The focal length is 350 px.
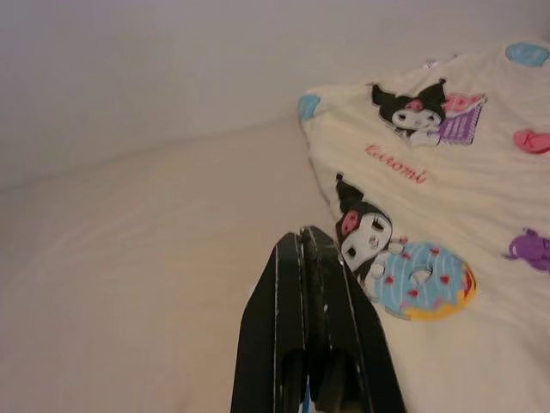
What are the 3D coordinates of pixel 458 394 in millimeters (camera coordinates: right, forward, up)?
(185, 357, -190)

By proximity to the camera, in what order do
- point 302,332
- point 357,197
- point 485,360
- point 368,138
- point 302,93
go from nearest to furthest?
point 302,332
point 485,360
point 357,197
point 368,138
point 302,93

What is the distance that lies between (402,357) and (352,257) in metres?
0.156

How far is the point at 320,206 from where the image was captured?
646mm

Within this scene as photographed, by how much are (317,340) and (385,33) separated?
91.5 cm

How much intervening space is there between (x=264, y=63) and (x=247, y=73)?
0.048m

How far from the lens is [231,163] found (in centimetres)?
80.7

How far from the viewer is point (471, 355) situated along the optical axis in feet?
1.255

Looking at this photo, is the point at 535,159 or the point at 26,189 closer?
the point at 535,159

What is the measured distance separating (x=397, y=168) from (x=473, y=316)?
305mm

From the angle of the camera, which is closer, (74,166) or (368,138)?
(368,138)

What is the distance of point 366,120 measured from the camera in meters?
0.764

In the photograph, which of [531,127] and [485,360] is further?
[531,127]

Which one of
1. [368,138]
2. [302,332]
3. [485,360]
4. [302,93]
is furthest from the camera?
[302,93]

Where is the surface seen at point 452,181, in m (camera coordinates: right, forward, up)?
(0.312, 0.620, 0.048)

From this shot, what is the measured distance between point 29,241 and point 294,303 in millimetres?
904

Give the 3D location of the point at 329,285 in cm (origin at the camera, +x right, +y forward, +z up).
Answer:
(1.1, 7.6, -1.7)

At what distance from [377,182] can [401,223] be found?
0.106m

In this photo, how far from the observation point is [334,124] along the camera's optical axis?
77.3 centimetres

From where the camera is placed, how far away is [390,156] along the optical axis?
0.669 meters

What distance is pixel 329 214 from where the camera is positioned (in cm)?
62.6

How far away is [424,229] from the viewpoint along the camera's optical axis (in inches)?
20.58

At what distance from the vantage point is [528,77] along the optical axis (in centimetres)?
78.6
